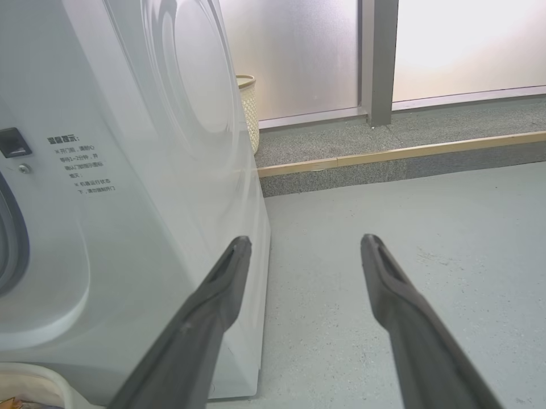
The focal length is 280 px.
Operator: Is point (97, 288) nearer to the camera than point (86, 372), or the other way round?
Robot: point (97, 288)
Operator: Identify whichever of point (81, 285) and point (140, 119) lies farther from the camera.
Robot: point (81, 285)
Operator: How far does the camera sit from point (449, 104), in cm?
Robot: 107.9
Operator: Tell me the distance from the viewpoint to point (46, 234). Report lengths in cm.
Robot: 29.0
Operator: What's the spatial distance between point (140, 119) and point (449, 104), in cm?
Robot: 123.8
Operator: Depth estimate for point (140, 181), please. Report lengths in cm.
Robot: 23.0
